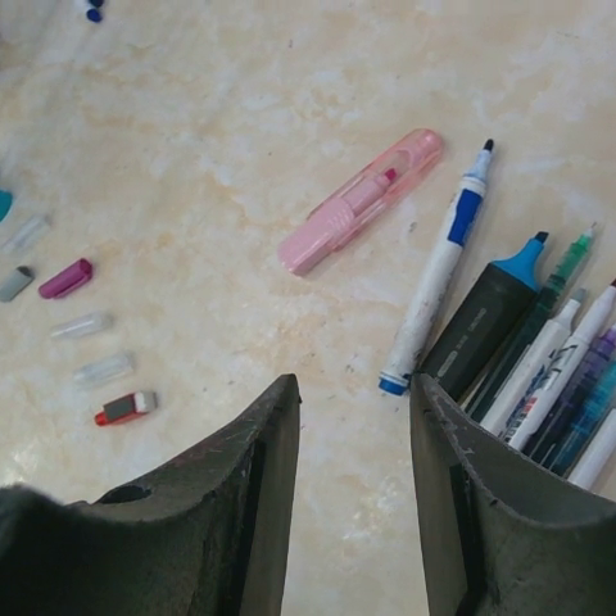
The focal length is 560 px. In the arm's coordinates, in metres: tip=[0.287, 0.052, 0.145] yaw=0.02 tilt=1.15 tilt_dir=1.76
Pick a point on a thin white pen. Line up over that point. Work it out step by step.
Thin white pen: pixel (534, 365)
Spot straight below the gripper: (455, 417)
Offset right in the picture ≈ 0.040 m
Offset up in the picture ≈ 0.022 m
Picture right, in the arm's axes = (cos(yaw), sin(yaw)) = (cos(0.02), sin(0.02)) = (1.000, 0.020)
Picture up, in the arm's axes = (-sin(yaw), cos(yaw)) = (-0.020, 1.000)
Move = offset right × picture right + offset up × picture up = 0.040 × (1.000, 0.020) + 0.022 × (-0.020, 1.000) = (0.040, 0.023) m
Target = tip + move = (0.287, 0.052) + (0.040, 0.023) = (0.327, 0.075) m
Length of the move = √(0.040² + 0.023²) = 0.046 m
Lined up already (within 0.02 m)? 0.046 ≥ 0.02, so no
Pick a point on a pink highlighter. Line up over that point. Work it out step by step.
Pink highlighter: pixel (398, 170)
Spot straight below the gripper: (455, 417)
Offset right in the picture ≈ -0.023 m
Offset up in the picture ≈ 0.132 m
Picture right, in the arm's axes = (cos(yaw), sin(yaw)) = (cos(0.02), sin(0.02)) = (1.000, 0.020)
Picture up, in the arm's axes = (-sin(yaw), cos(yaw)) = (-0.020, 1.000)
Move = offset right × picture right + offset up × picture up = -0.023 × (1.000, 0.020) + 0.132 × (-0.020, 1.000) = (-0.026, 0.132) m
Target = tip + move = (0.287, 0.052) + (-0.026, 0.132) = (0.261, 0.184) m
Length of the move = √((-0.026)² + 0.132²) = 0.135 m
Lined up already (within 0.02 m)? 0.135 ≥ 0.02, so no
